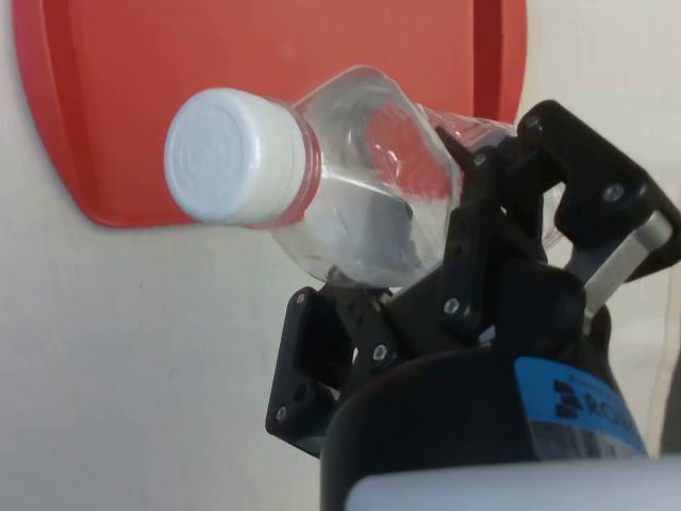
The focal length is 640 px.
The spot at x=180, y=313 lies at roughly 57 centimeters from the camera.
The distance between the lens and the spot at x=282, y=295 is 58 centimeters.
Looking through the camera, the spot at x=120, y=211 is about 53 centimeters away.
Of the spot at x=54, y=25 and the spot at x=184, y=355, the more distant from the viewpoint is the spot at x=184, y=355.
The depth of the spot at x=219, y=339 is 58 centimeters.
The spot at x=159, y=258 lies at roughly 55 centimeters from the camera.
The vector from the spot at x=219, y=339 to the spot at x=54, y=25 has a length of 28 centimeters.
